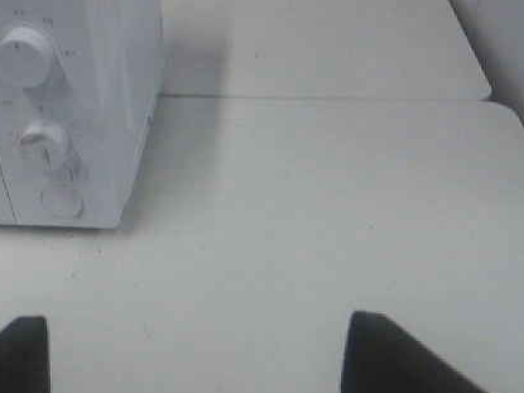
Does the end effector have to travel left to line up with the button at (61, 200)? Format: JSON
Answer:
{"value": true}
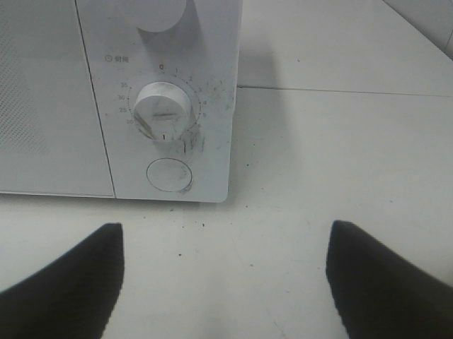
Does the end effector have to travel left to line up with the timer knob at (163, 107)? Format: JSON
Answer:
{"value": true}
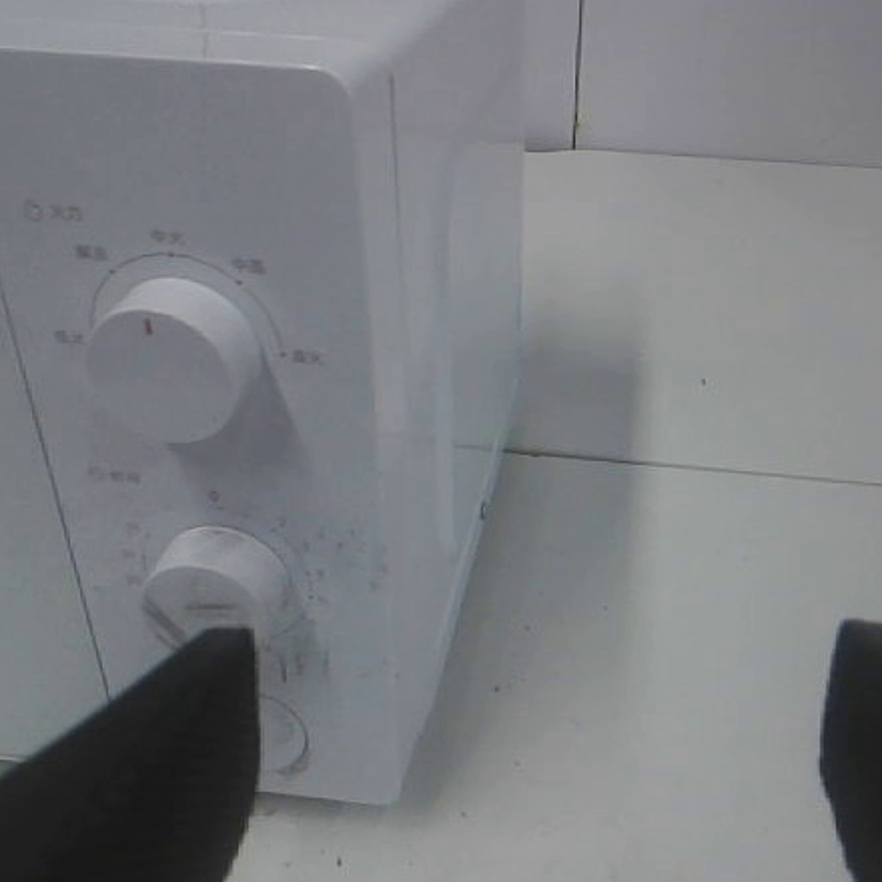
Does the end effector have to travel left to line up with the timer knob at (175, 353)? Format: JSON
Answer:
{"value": true}
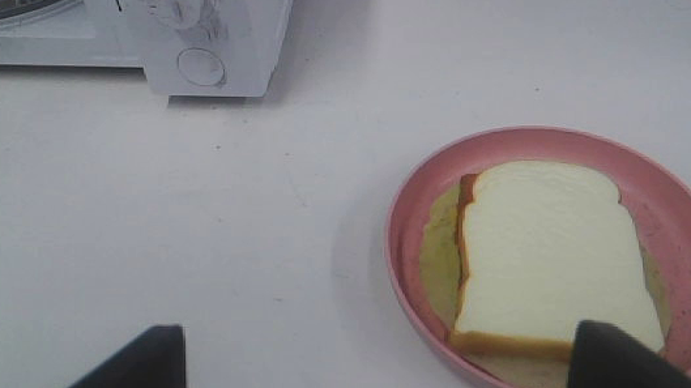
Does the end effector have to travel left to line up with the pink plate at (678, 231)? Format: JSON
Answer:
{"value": false}
